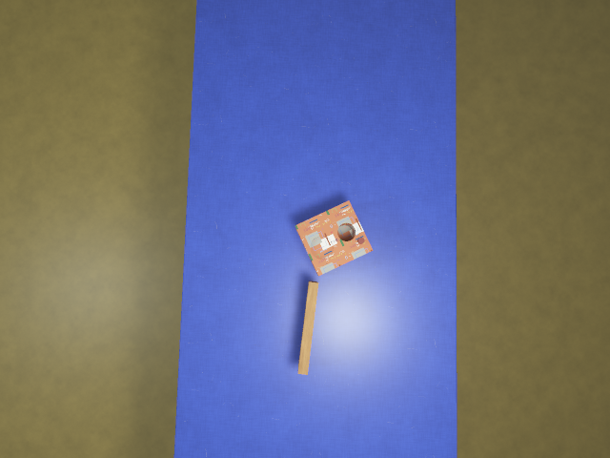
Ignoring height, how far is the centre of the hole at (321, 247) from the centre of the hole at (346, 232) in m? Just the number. 0.07
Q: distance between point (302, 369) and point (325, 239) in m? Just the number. 0.29
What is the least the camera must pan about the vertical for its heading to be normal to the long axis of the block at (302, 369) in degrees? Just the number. 83
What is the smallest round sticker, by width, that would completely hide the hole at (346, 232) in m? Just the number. 0.04
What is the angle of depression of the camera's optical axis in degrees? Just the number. 85
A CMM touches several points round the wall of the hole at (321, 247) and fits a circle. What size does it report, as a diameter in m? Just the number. 0.05
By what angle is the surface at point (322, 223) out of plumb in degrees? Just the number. 90
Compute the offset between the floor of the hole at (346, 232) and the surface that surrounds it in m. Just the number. 0.06
